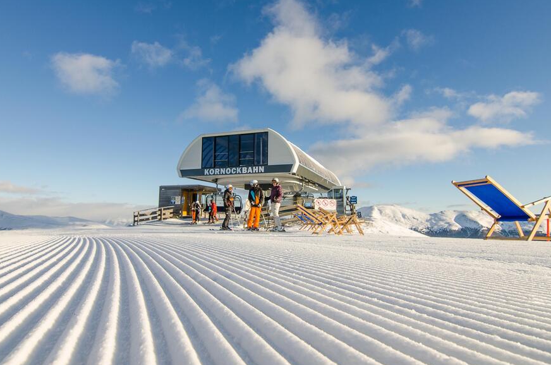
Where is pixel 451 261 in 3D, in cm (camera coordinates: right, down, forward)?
(194, 88, 354)

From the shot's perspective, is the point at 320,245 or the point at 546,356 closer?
the point at 546,356

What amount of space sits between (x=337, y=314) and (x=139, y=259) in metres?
2.45

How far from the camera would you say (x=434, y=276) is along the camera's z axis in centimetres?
256

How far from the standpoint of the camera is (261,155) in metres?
20.3

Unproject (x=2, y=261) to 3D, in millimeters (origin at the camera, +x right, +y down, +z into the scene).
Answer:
(-2448, 707, 2843)

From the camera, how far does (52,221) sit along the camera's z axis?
19852mm

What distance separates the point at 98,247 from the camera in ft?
14.6

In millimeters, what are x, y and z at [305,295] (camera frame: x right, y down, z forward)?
(173, 657, 1842)

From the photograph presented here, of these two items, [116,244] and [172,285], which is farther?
[116,244]

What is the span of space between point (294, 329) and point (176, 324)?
0.49 metres

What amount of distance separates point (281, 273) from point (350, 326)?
1.29 meters

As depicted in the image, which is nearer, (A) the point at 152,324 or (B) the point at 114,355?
(B) the point at 114,355

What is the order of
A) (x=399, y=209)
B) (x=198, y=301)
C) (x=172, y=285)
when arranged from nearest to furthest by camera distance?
(x=198, y=301), (x=172, y=285), (x=399, y=209)

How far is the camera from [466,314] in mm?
1542

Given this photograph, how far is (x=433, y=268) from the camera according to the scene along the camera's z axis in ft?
9.98

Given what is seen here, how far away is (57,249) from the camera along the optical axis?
407 centimetres

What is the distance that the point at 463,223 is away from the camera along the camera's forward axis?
57.0m

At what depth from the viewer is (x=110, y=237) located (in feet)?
22.2

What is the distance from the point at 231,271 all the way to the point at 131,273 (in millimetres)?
776

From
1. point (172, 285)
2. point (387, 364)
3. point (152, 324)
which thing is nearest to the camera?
point (387, 364)

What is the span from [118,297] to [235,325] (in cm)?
82

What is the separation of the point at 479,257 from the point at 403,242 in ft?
6.26
